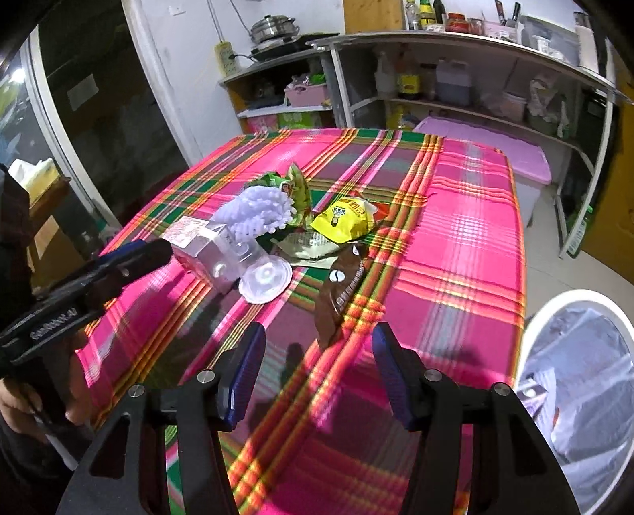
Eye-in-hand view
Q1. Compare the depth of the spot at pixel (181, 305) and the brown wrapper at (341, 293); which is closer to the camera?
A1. the brown wrapper at (341, 293)

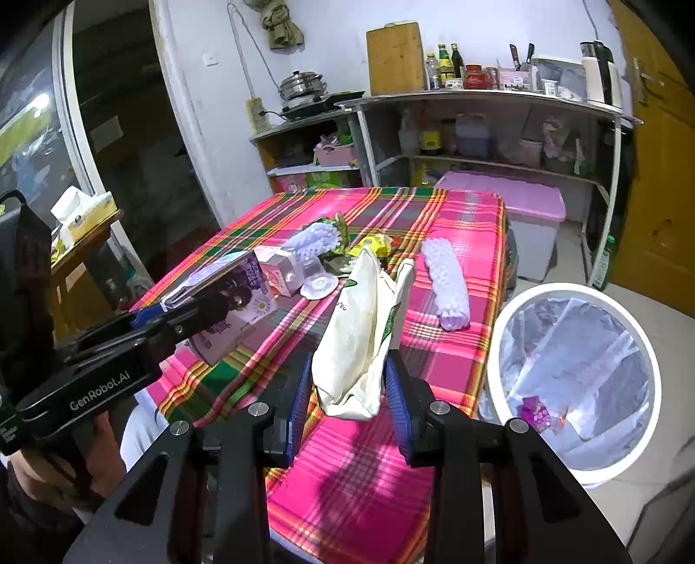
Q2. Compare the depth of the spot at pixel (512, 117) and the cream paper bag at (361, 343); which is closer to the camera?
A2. the cream paper bag at (361, 343)

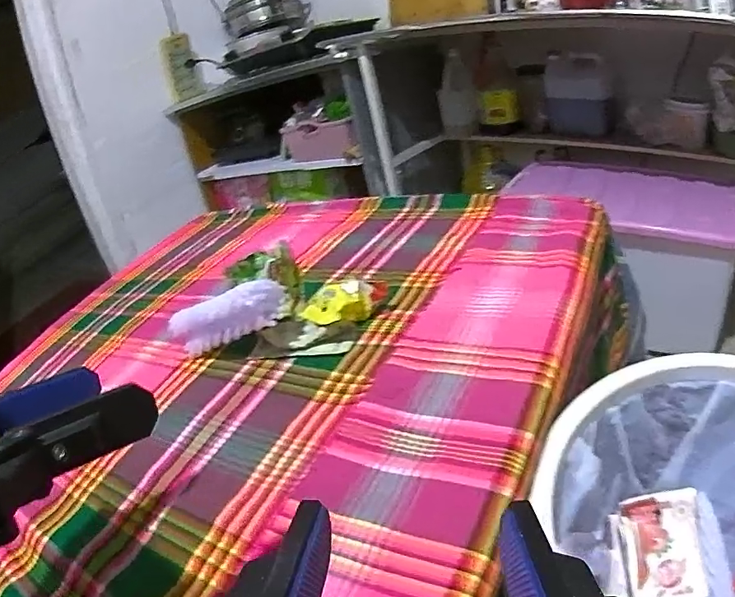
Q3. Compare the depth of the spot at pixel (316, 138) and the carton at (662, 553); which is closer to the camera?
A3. the carton at (662, 553)

